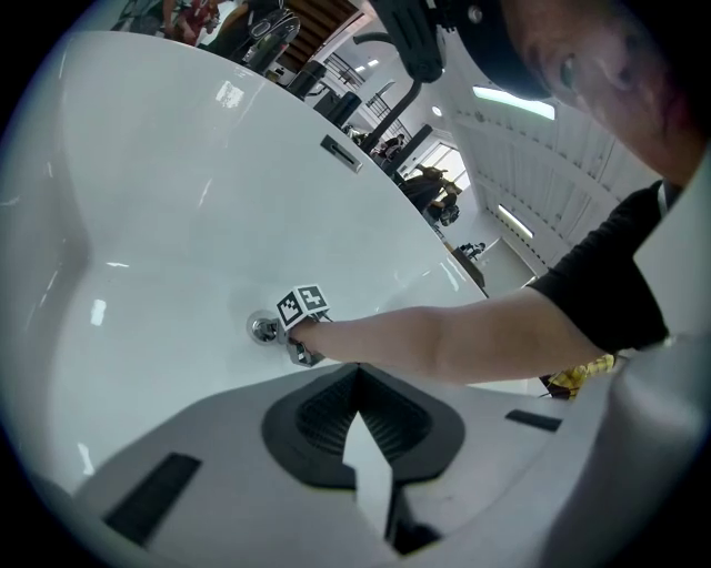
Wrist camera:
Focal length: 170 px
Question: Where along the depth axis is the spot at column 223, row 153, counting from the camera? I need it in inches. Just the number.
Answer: 7.6

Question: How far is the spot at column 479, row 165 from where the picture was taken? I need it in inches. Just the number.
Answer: 104.8

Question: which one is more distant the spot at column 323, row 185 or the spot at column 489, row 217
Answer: spot at column 489, row 217

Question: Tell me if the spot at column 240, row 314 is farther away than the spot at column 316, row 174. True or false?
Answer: true

